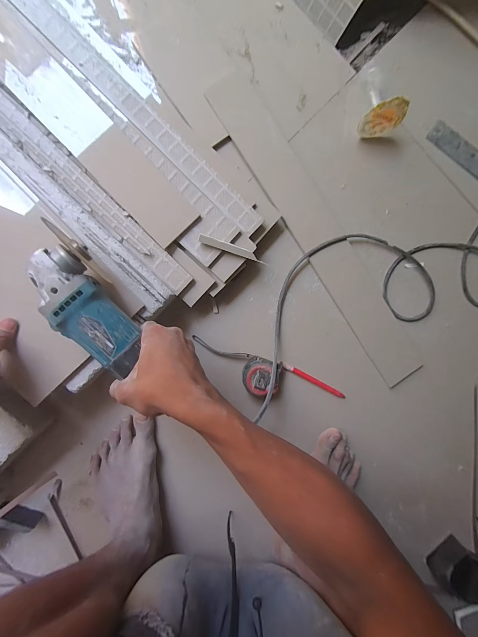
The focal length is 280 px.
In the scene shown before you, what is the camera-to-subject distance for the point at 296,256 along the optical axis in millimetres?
480

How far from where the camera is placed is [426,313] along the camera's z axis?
51.0 cm

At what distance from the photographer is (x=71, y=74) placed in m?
0.382

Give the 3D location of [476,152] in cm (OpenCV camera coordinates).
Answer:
(42.6, -30.0, 50.0)

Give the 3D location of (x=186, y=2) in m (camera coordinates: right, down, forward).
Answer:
(-0.086, -0.519, 0.437)

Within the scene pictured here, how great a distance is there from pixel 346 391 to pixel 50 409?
51.6 cm

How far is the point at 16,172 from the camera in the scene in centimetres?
36.6

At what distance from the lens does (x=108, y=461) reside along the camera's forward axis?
1.508ft

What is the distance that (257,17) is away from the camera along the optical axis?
0.449 m

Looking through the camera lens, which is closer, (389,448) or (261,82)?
(261,82)

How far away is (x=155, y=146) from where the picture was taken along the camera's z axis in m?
0.407

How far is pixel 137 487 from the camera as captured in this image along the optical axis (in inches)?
17.24

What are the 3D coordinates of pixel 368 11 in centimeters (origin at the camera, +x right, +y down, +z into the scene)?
(23.8, -56.9, 50.1)

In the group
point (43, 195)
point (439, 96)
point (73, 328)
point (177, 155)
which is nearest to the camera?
point (73, 328)

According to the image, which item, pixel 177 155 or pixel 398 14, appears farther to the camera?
pixel 398 14

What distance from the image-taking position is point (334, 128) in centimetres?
48.0

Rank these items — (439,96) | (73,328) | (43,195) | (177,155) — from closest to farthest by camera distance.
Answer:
1. (73,328)
2. (43,195)
3. (177,155)
4. (439,96)

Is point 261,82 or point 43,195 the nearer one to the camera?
point 43,195

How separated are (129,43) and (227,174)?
0.262 m

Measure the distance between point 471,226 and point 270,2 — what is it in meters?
0.519

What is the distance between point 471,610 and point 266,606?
0.483 metres

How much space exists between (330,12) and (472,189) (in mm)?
399

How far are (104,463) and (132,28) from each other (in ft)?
2.332
